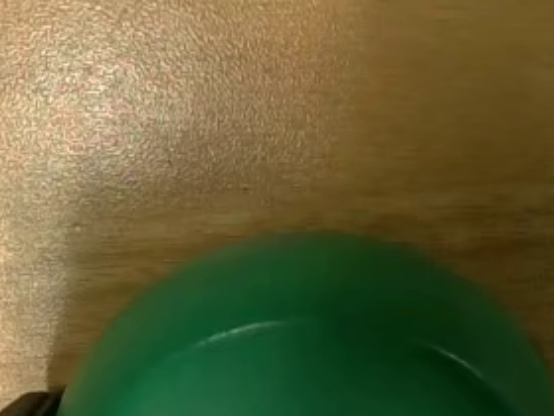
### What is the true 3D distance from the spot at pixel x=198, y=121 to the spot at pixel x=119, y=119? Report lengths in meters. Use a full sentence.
distance from the spot at pixel x=198, y=121 to the spot at pixel x=119, y=119 is roughly 0.009 meters

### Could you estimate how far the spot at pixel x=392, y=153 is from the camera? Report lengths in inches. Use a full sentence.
The estimated depth of the spot at pixel x=392, y=153 from the camera is 3.4 inches.

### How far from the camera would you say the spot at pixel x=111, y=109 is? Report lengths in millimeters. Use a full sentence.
The depth of the spot at pixel x=111, y=109 is 87 millimeters.

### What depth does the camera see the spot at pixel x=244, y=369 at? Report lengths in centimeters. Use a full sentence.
The spot at pixel x=244, y=369 appears at a camera distance of 7.7 centimeters.

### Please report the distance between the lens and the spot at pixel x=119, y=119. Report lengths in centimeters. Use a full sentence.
From where the picture was taken, the spot at pixel x=119, y=119 is about 8.7 centimeters away.

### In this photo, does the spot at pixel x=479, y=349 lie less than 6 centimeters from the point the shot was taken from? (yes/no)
no

